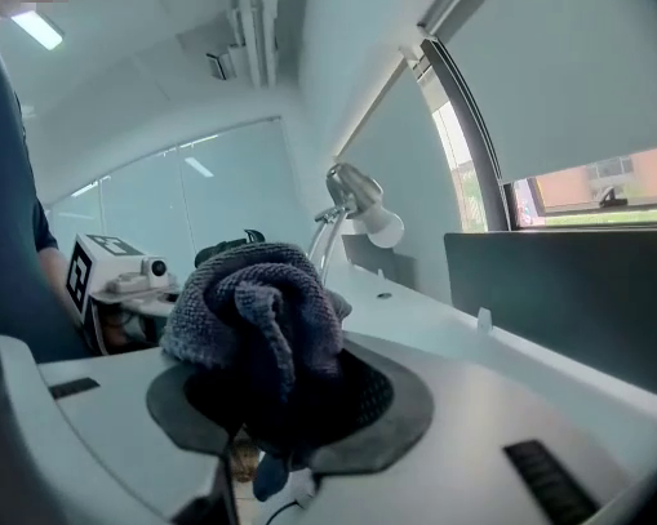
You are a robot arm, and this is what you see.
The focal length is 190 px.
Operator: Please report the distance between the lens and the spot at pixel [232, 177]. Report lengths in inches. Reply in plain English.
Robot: Maybe 66.7in.
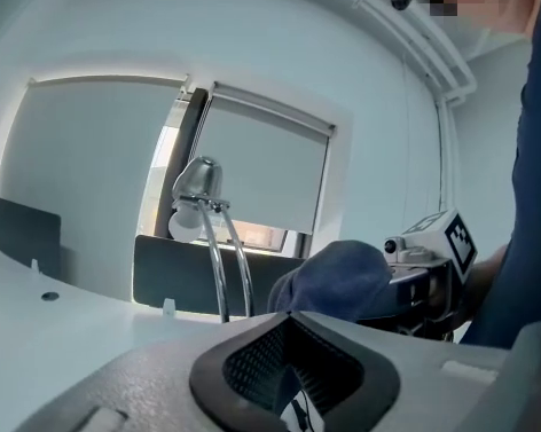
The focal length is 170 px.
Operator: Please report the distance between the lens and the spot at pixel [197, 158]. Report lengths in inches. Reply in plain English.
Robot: Maybe 8.0in.
